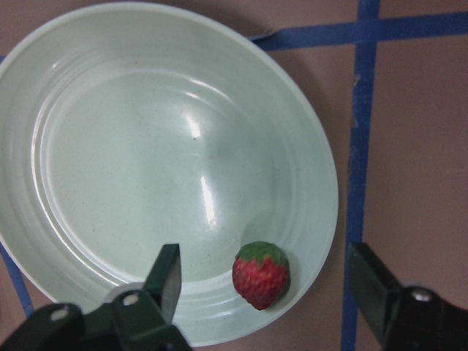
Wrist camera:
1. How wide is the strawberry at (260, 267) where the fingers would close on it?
35 millimeters
